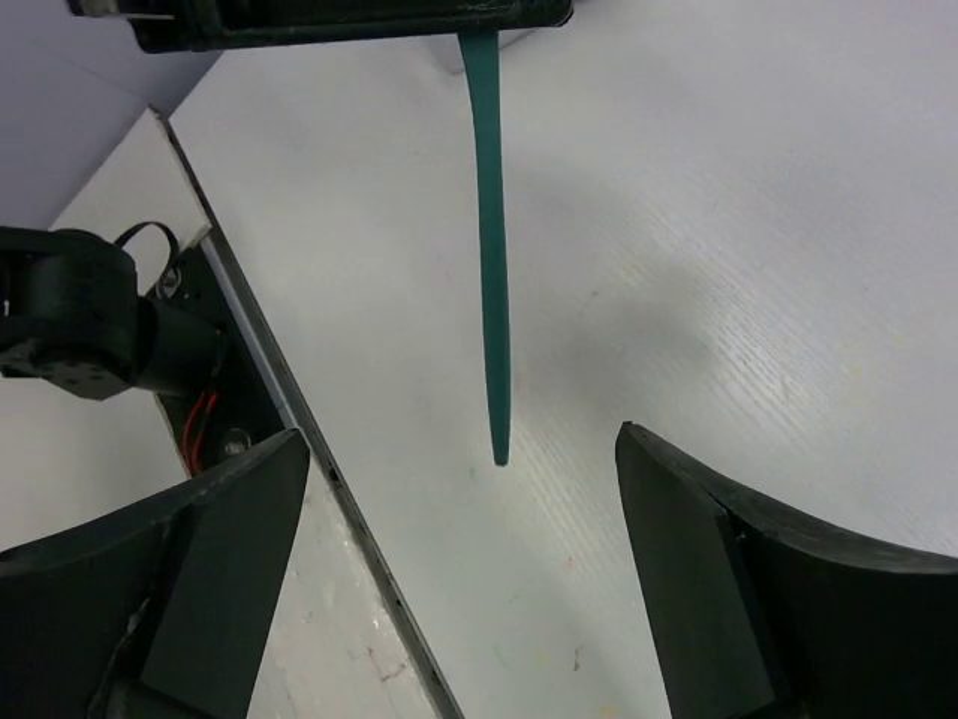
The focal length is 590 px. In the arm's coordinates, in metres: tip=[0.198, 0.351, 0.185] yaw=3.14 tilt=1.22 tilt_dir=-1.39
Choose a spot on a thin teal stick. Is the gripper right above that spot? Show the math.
Thin teal stick: at (481, 45)
Spot straight below the gripper: (625, 490)
Offset right in the image: about 0.022 m (measured parallel to the ground, though from here the point appears left of the landing spot)
Offset up in the image: about 0.090 m
Image right, in the arm's axes = (cos(yaw), sin(yaw)) = (cos(3.14), sin(3.14)) = (-1.000, 0.002)
Image up, in the arm's axes = (-sin(yaw), cos(yaw)) = (-0.002, -1.000)
Move = offset right * image right + offset up * image up = 0.022 * (-1.000, 0.002) + 0.090 * (-0.002, -1.000) = (-0.022, -0.090) m
Goal = tip + move = (0.198, 0.351) + (-0.022, -0.090) = (0.176, 0.261) m
Distance to move = sqrt((-0.022)^2 + (-0.090)^2) = 0.093 m
Lined up (within 0.02 m)? 0.093 >= 0.02, so no
